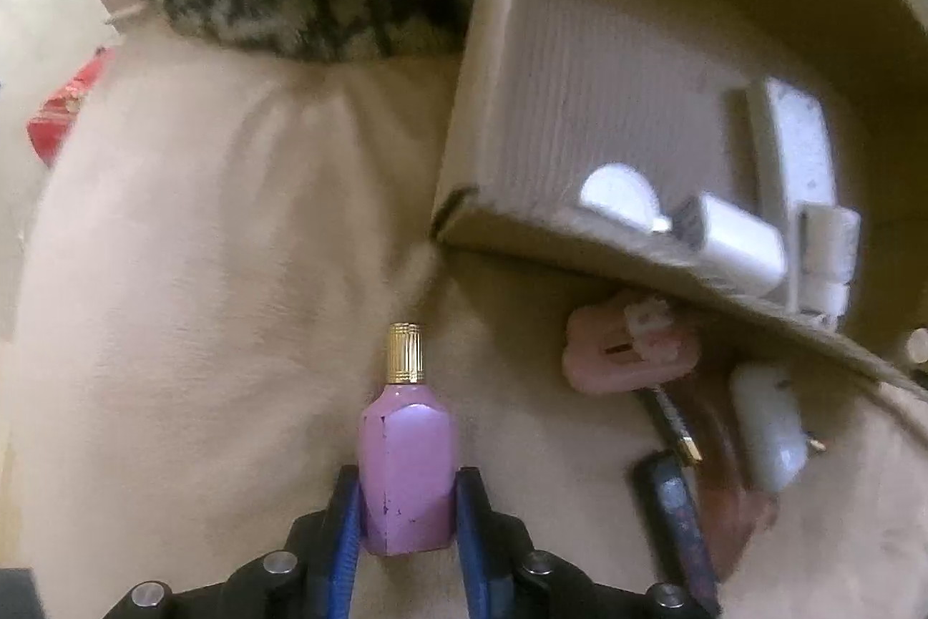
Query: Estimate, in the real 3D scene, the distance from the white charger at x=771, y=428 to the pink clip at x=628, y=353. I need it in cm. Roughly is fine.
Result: 7 cm
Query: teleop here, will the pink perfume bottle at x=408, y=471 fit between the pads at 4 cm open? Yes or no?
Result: yes
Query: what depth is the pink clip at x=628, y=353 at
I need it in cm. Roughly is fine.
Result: 13 cm
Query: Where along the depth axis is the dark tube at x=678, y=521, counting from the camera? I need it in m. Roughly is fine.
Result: 0.13 m
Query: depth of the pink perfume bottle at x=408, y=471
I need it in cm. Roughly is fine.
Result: 11 cm
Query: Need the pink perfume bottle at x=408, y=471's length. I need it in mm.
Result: 63 mm
